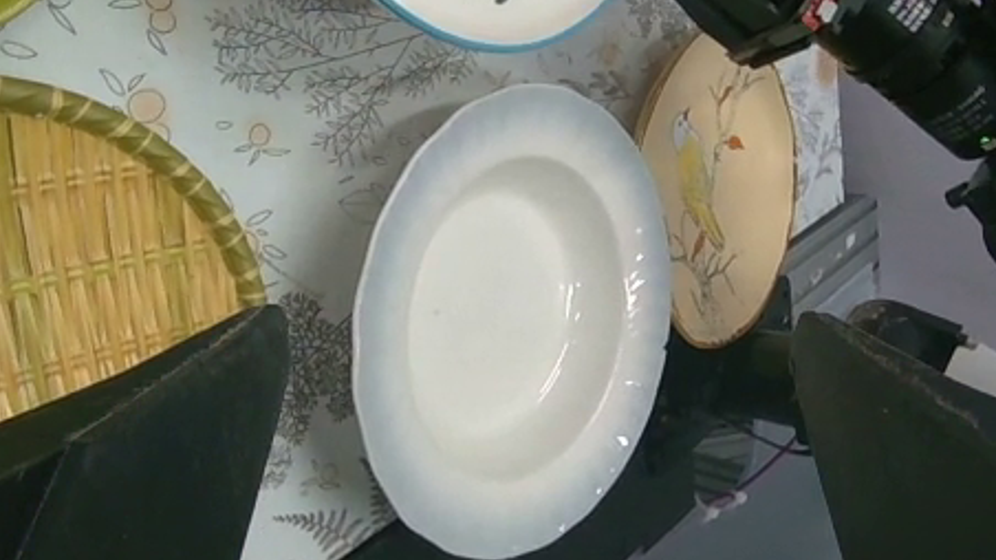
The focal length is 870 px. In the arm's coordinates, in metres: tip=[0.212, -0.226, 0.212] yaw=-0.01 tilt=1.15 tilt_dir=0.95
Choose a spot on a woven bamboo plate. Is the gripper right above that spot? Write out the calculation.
Woven bamboo plate: at (47, 248)
Going straight down, the gripper lands at: (74, 269)
Gap right in the picture: about -0.007 m
Gap up in the picture: about 0.007 m
Picture right, in the arm's axes = (cos(yaw), sin(yaw)) = (cos(-0.01), sin(-0.01)) = (1.000, -0.010)
Picture up, in the arm's axes = (-sin(yaw), cos(yaw)) = (0.010, 1.000)
Move = gap right * picture right + gap up * picture up = -0.007 * (1.000, -0.010) + 0.007 * (0.010, 1.000) = (-0.007, 0.007) m
New position = tip + move = (0.212, -0.226) + (-0.007, 0.007) = (0.205, -0.219) m
Distance to move = sqrt((-0.007)^2 + 0.007^2) = 0.010 m
Lined up (within 0.02 m)? 0.010 < 0.02, so yes
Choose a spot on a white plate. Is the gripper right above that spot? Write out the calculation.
White plate: at (512, 305)
Going straight down, the gripper lands at: (74, 269)
Gap right in the picture: about 0.200 m
Gap up in the picture: about -0.030 m
Picture right, in the arm's axes = (cos(yaw), sin(yaw)) = (cos(-0.01), sin(-0.01)) = (1.000, -0.010)
Picture up, in the arm's axes = (-sin(yaw), cos(yaw)) = (0.010, 1.000)
Move = gap right * picture right + gap up * picture up = 0.200 * (1.000, -0.010) + (-0.030) * (0.010, 1.000) = (0.200, -0.032) m
New position = tip + move = (0.212, -0.226) + (0.200, -0.032) = (0.412, -0.258) m
Distance to move = sqrt(0.200^2 + (-0.032)^2) = 0.203 m
Lined up (within 0.02 m)? 0.203 >= 0.02, so no
